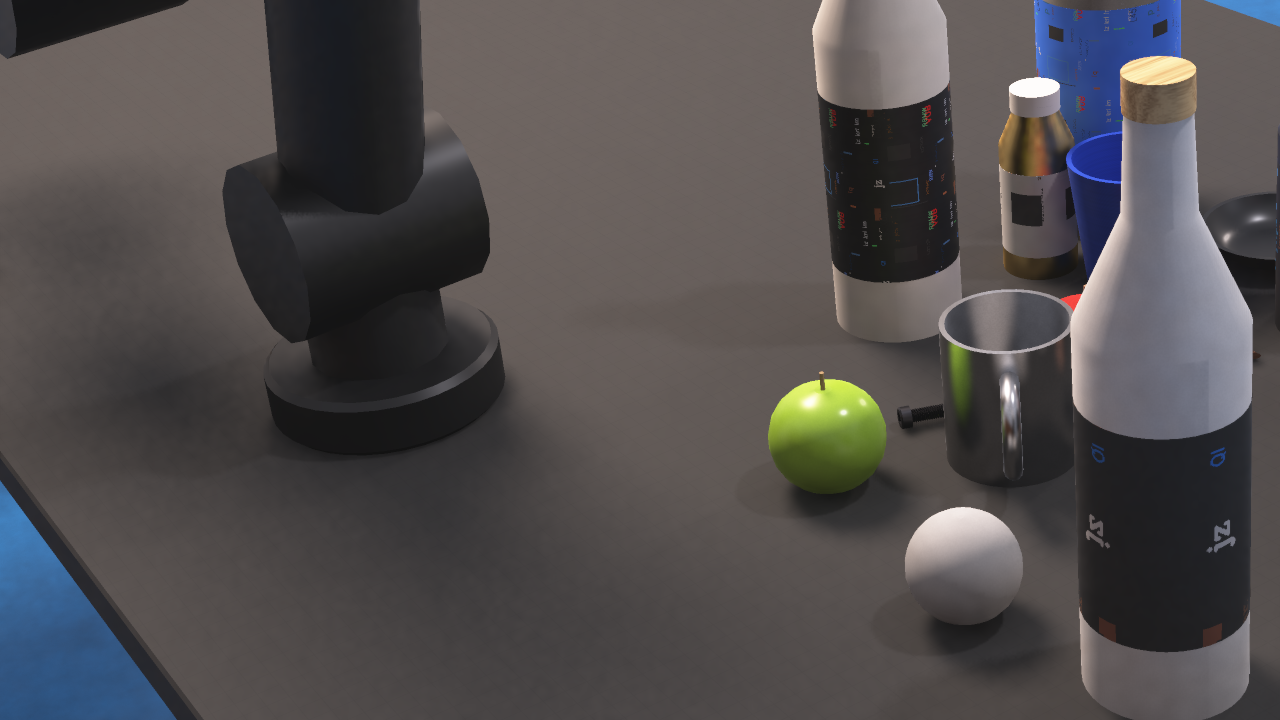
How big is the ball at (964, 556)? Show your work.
Physical size ≈ 5.6 cm
Edges: (964, 507), (964, 624)
Apparent size = 624 − 507 = 117 px
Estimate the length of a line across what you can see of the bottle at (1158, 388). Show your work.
Physical size ≈ 7.4 cm
Edges: (1072, 388), (1251, 388)
Apparent size = 1251 − 1072 = 179 px
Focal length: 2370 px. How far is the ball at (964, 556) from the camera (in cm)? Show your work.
Distance from the camera = focal length × physical size / apparent size = 2370 × 5.6 / 117 = 113.4 cm
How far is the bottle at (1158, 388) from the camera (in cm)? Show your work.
Distance from the camera = focal length × physical size / apparent size = 2370 × 7.4 / 179 = 98.0 cm
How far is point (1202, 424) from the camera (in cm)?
99.1
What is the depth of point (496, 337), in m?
1.399
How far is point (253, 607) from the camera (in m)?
1.235
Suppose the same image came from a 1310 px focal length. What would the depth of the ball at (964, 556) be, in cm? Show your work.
Distance from the camera = focal length × physical size / apparent size = 1310 × 5.6 / 117 = 62.7 cm
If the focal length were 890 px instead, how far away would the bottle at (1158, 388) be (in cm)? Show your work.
Distance from the camera = focal length × physical size / apparent size = 890 × 7.4 / 179 = 36.8 cm
